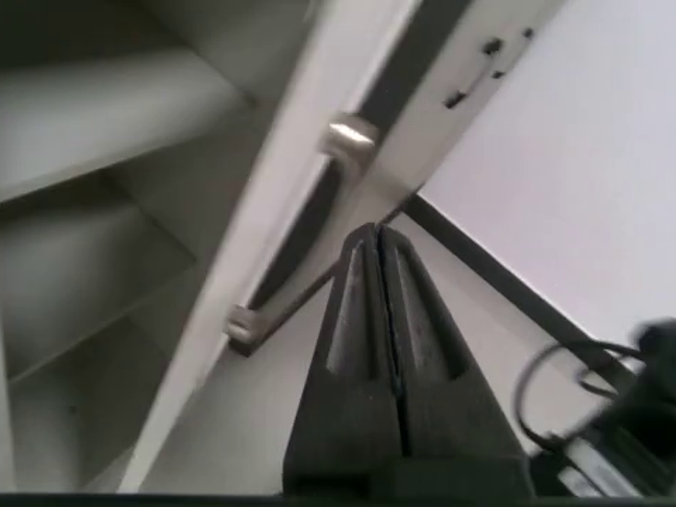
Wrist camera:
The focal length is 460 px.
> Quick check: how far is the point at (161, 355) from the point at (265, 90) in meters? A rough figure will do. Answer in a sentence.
That's roughly 0.44 metres.
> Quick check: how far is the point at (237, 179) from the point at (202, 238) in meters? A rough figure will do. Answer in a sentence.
That's roughly 0.09 metres.
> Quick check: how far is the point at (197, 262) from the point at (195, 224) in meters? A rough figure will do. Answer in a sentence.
That's roughly 0.05 metres.
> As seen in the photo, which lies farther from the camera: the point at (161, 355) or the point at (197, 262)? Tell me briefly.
the point at (161, 355)
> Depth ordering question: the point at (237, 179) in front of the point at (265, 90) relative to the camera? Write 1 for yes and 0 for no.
0
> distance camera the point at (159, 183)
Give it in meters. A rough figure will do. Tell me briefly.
Around 0.47 metres.
